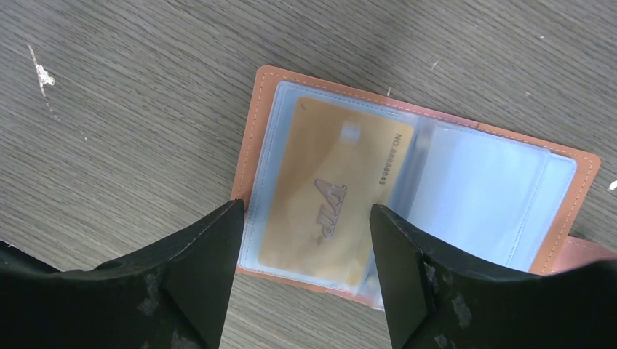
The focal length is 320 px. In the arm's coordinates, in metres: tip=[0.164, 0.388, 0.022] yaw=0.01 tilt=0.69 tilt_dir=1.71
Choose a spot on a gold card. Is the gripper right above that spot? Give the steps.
Gold card: at (348, 145)
Where the gripper would land: (304, 209)
Gap right in the image ≈ 0.019 m
Gap up in the image ≈ 0.031 m
Image right, in the arm's axes = (cos(yaw), sin(yaw)) = (cos(0.01), sin(0.01)) = (1.000, 0.010)
Image up, in the arm's axes = (-sin(yaw), cos(yaw)) = (-0.010, 1.000)
Move = gap right * image right + gap up * image up = 0.019 * (1.000, 0.010) + 0.031 * (-0.010, 1.000) = (0.019, 0.031) m
New position = tip + move = (0.164, 0.388) + (0.019, 0.031) = (0.183, 0.419) m
Distance to move = sqrt(0.019^2 + 0.031^2) = 0.036 m
Lined up (within 0.02 m)? 0.036 >= 0.02, so no
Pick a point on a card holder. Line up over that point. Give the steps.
Card holder: at (487, 183)
Where the gripper would land: (304, 209)
Gap right in the image ≈ 0.083 m
Gap up in the image ≈ 0.015 m
Image right, in the arm's axes = (cos(yaw), sin(yaw)) = (cos(0.01), sin(0.01)) = (1.000, 0.010)
Image up, in the arm's axes = (-sin(yaw), cos(yaw)) = (-0.010, 1.000)
Move = gap right * image right + gap up * image up = 0.083 * (1.000, 0.010) + 0.015 * (-0.010, 1.000) = (0.083, 0.016) m
New position = tip + move = (0.164, 0.388) + (0.083, 0.016) = (0.247, 0.404) m
Distance to move = sqrt(0.083^2 + 0.016^2) = 0.085 m
Already lined up (within 0.02 m)? 0.085 >= 0.02, so no
